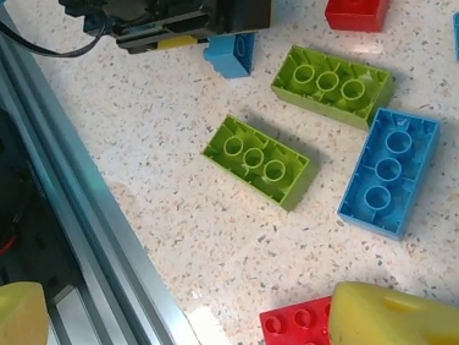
### Which half of the photo would a careless crop have to discard to lose the small green brick seen at (342, 89), right or left?
right

### Which of the long blue brick seen at (399, 148) or the small green brick seen at (342, 89) would a wiper moving upward from the image's bottom border reach sooner?
the long blue brick

### In top-left-origin pixel coordinates, is the y of the long blue brick seen at (399, 148) minus the y of the small green brick seen at (342, 89) positive or negative?
positive

